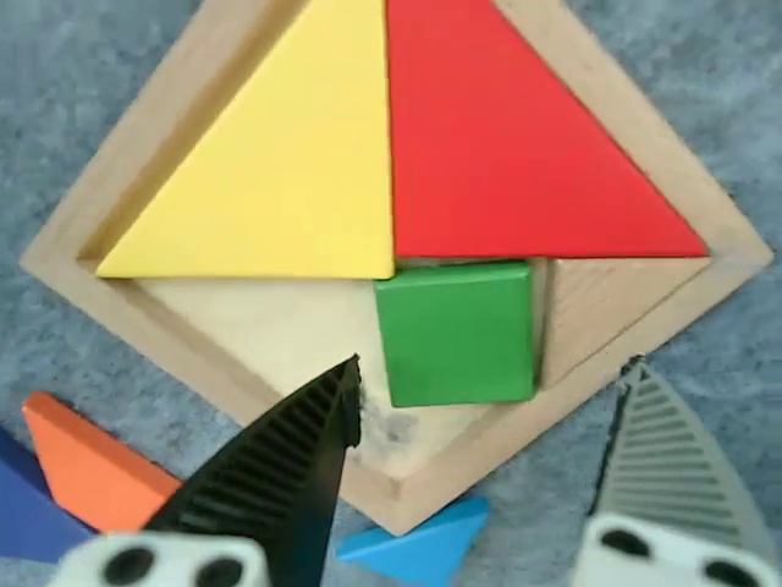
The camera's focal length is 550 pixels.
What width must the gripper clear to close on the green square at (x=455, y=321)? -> about 0.034 meters
